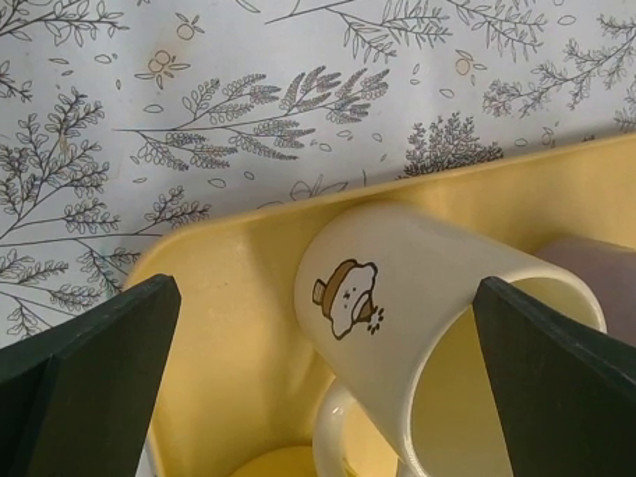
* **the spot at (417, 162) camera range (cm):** 25
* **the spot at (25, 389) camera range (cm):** 8
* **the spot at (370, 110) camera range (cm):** 23
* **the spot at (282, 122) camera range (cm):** 22
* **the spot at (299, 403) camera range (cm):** 25
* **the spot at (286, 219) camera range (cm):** 23
